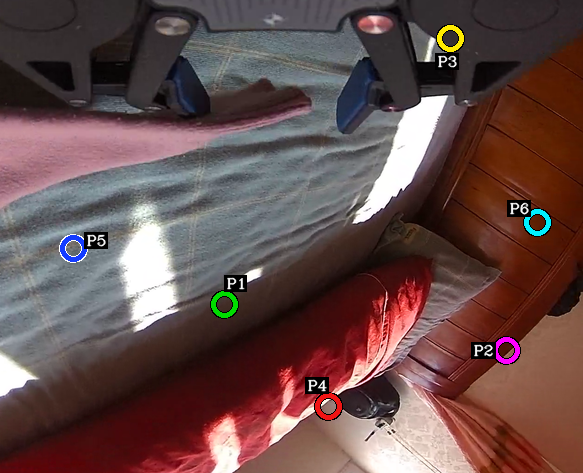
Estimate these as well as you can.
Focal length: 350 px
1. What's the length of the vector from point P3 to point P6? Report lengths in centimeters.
95.4 centimetres
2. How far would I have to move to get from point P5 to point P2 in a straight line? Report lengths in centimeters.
125.3 centimetres
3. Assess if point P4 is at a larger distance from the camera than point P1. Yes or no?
Yes
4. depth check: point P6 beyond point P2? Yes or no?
No
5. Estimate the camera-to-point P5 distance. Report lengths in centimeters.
22.3 centimetres
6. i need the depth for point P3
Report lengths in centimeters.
5.9 centimetres
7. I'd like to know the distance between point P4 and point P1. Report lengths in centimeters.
176.2 centimetres
